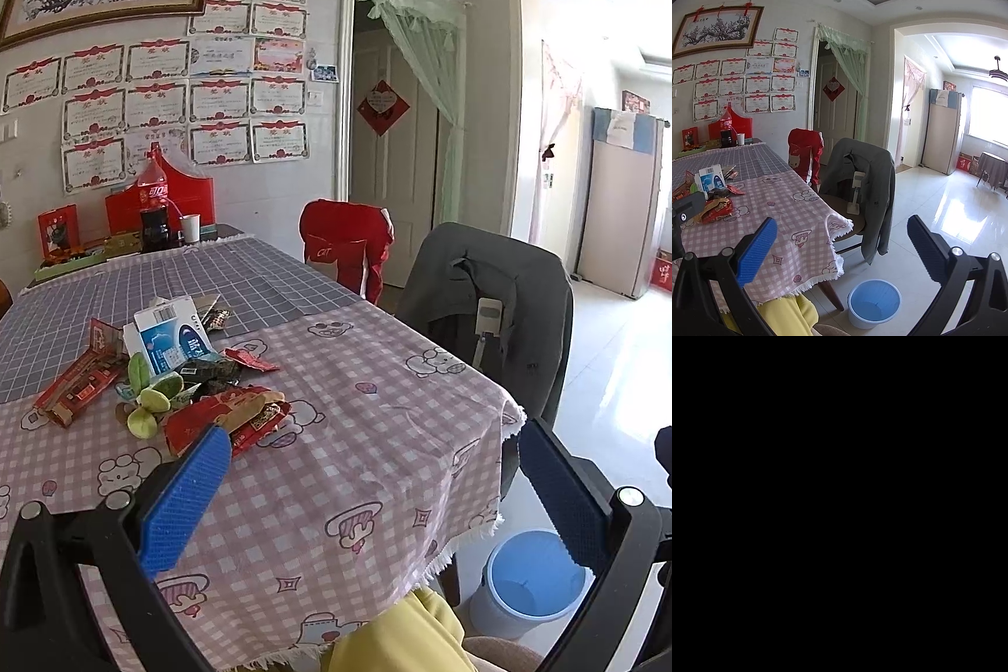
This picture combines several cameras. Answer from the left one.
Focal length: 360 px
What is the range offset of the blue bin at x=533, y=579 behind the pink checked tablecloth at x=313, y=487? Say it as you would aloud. three hundred seventy-seven millimetres
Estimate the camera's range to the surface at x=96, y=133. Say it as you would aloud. nine hundred eighty-eight millimetres
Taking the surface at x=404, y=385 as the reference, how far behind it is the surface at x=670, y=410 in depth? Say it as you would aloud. seven hundred ninety-five millimetres
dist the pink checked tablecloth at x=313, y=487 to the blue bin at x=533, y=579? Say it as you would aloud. eight hundred twenty-three millimetres
